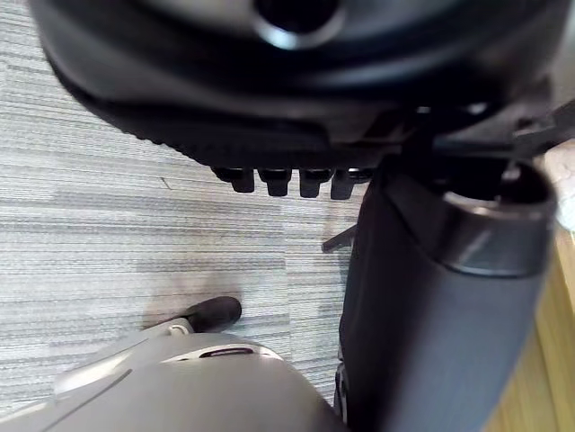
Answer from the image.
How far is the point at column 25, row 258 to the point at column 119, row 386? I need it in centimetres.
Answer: 53.3
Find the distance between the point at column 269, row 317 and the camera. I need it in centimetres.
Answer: 56.6
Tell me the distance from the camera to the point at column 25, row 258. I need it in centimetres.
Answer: 44.9
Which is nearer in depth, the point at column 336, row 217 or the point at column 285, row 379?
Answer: point at column 285, row 379
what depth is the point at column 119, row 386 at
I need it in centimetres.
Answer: 9.4
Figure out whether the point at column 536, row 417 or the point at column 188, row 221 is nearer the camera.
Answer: point at column 536, row 417
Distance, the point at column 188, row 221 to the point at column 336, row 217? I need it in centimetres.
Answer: 34.5
